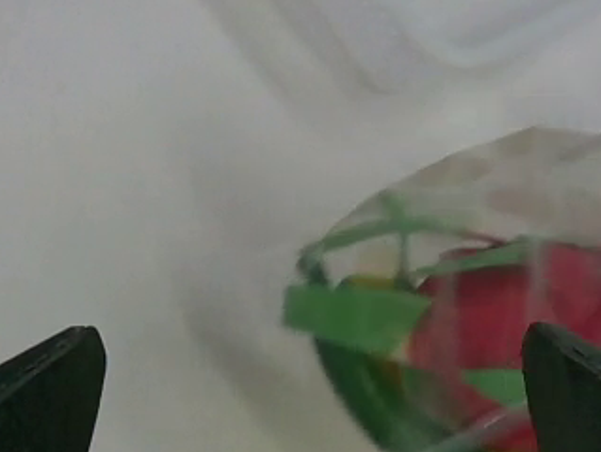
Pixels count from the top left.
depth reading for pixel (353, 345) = 31.0 centimeters
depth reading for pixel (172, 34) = 48.9 centimeters
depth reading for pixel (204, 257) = 44.1 centimeters
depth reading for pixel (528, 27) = 47.0 centimeters
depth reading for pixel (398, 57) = 55.1 centimeters
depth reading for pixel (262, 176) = 47.6 centimeters
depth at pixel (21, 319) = 39.0 centimeters
